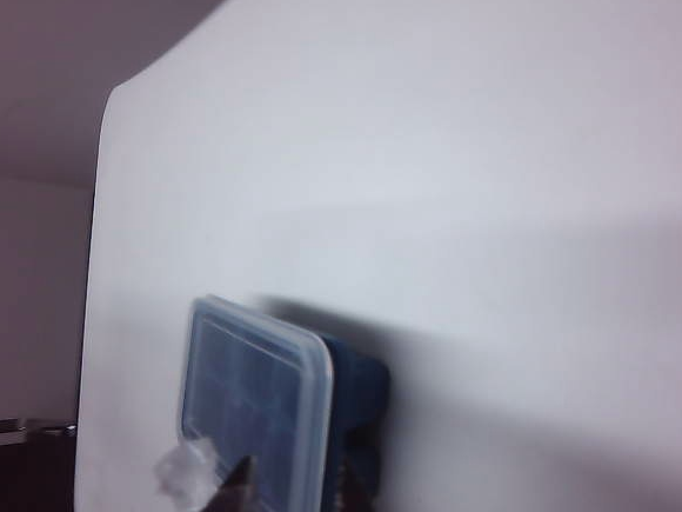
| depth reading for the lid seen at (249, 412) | 204 millimeters |
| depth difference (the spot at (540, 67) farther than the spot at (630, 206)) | 28 millimeters |
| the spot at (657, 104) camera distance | 131 millimeters |
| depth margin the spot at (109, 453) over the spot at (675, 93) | 332 millimeters |
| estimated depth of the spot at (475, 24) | 186 millimeters |
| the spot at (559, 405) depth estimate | 141 millimeters |
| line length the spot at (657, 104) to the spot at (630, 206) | 26 millimeters |
